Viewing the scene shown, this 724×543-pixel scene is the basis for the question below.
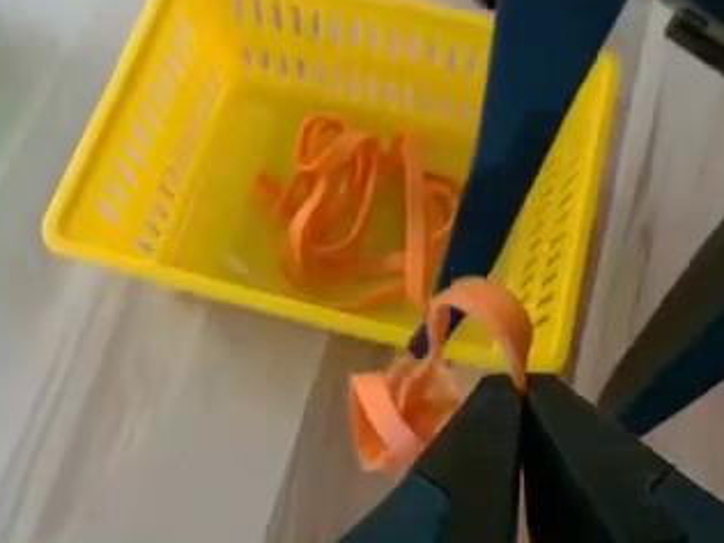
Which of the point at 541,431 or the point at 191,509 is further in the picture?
the point at 191,509

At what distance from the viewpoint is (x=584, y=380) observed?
0.26 m

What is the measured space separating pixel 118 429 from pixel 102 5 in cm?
17.3

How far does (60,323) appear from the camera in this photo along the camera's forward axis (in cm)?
27.2

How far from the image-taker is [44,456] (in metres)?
0.26

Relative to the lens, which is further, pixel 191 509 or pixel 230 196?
pixel 230 196

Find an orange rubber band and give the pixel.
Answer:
[417, 378]

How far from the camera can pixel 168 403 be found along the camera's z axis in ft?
0.85

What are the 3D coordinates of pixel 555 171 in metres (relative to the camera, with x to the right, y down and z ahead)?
(0.069, -0.036, 0.260)

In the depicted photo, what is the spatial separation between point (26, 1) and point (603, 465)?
321 millimetres

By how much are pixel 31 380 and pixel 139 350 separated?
0.04 m

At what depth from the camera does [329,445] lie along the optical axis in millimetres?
253

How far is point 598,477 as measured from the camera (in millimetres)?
70

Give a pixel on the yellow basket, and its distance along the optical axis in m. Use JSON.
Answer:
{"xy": [210, 116], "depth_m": 0.289}

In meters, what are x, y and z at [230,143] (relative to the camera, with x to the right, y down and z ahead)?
(-0.048, -0.048, 0.290)

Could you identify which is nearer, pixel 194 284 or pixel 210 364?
pixel 194 284

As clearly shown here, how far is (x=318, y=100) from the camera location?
0.29 meters

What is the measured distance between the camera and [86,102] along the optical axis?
0.993 feet

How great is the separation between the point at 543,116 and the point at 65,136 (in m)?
0.23
